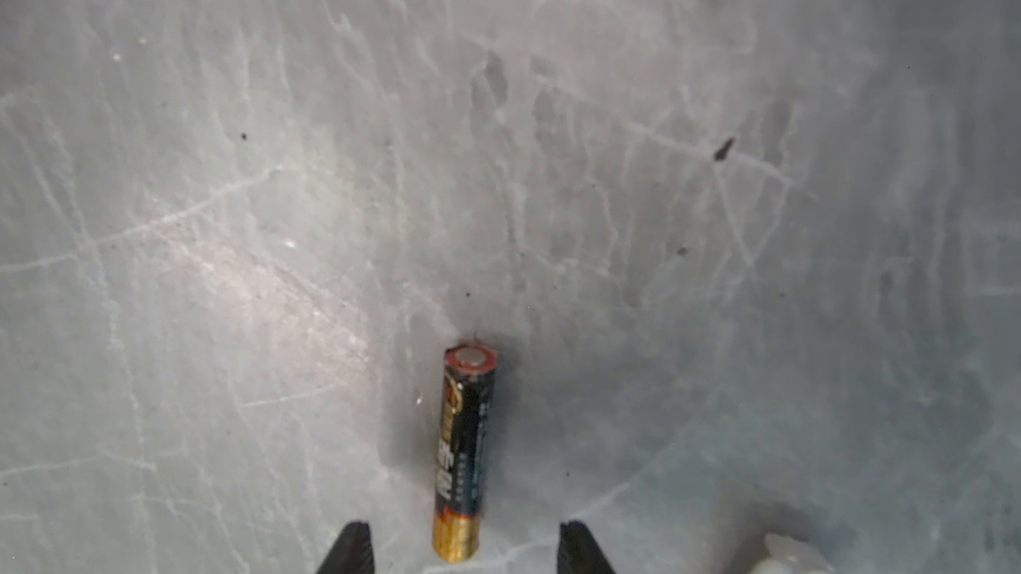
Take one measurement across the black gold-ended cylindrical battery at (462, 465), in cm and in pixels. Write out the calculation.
Physical size ≈ 4.5 cm
Endpoints: (455, 561), (472, 342)
Size in the image = √((472 - 455)² + (561 - 342)²) = 220 px
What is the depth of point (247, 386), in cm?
10.8
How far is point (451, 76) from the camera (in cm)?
8.9
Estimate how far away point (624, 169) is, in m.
0.093
